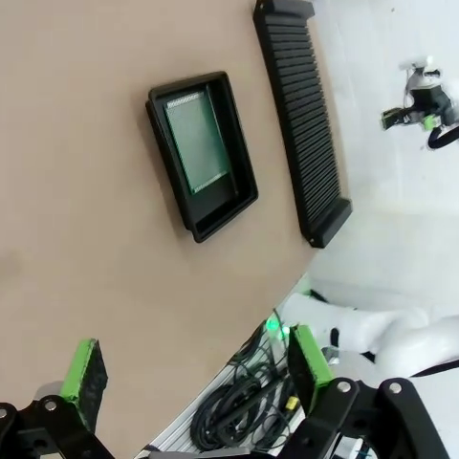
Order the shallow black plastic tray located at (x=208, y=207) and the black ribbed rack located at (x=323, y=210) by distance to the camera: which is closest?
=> The shallow black plastic tray
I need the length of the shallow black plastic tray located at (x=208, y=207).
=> Approx. 18.6cm
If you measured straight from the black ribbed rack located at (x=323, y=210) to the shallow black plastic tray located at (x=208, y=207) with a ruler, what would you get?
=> Approx. 33.1cm
